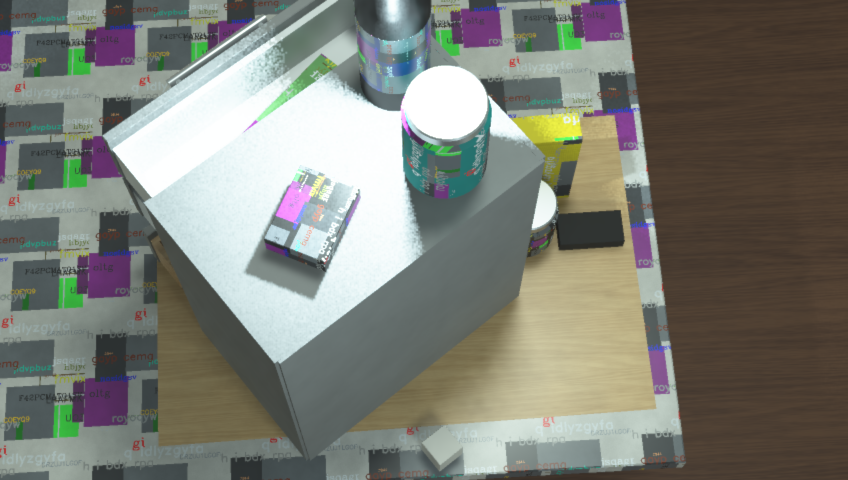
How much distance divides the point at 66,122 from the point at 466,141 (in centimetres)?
82.7

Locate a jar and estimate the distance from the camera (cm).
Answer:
(445, 132), 135.1 cm

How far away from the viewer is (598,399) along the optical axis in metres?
1.831

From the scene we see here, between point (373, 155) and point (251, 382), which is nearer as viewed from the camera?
point (373, 155)

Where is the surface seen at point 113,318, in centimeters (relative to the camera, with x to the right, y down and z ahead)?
(-41.3, 10.4, 187.1)

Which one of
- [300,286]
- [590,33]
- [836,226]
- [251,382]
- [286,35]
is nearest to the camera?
[300,286]

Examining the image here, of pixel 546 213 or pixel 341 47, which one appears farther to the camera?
pixel 546 213

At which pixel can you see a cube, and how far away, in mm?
(441, 448), 1769 mm

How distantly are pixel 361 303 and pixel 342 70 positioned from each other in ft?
0.878

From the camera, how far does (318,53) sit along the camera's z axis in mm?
1654

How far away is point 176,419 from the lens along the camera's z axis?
71.64 inches

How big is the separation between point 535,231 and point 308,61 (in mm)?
385

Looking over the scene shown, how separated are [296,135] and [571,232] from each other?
527 millimetres

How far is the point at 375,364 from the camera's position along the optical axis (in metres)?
1.656

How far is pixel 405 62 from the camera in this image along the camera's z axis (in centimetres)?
141.7

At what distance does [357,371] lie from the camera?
5.335ft

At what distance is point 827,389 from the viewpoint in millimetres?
2661

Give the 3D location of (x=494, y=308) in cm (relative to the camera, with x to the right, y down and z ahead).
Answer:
(9.3, 9.0, 184.6)

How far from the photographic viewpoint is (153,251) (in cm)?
185.9
